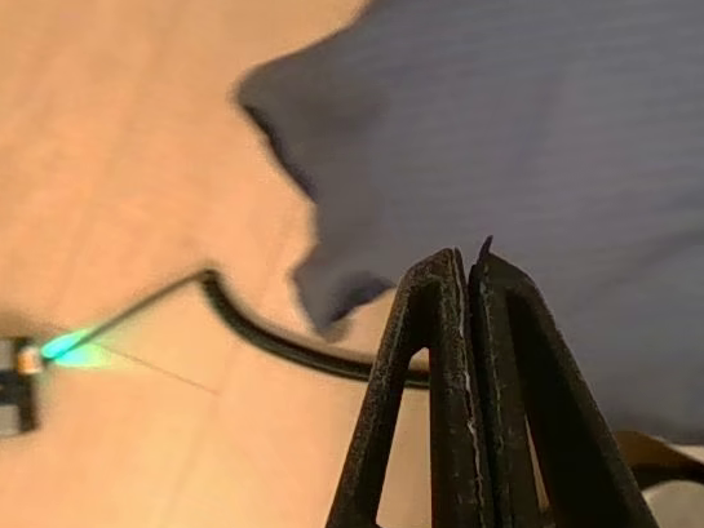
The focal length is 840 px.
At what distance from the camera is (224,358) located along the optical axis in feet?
3.308

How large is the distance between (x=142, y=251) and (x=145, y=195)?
67 mm

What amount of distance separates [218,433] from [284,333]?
0.141m

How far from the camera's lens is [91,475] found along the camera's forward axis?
3.223ft

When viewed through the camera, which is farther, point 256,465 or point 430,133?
point 256,465

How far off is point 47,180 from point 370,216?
72.8 centimetres

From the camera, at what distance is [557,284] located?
0.365 m

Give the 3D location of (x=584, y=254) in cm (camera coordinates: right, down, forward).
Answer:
(10.0, -0.3, 35.4)

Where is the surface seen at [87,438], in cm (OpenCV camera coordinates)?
(-31.0, 20.7, 99.1)

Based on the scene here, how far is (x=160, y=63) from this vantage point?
3.373 ft

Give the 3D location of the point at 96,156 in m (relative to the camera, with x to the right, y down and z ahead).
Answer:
(-0.306, -0.127, 1.031)

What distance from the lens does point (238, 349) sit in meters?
1.010

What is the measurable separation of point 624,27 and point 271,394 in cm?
73.9

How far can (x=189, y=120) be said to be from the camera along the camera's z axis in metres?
1.026

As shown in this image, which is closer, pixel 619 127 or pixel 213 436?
pixel 619 127

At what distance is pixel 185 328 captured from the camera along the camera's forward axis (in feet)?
3.333

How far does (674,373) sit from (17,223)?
0.851 meters

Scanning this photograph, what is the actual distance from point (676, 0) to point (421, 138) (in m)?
0.117

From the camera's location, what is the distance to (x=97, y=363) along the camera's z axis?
3.308 ft

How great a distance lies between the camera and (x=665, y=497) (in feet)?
2.231
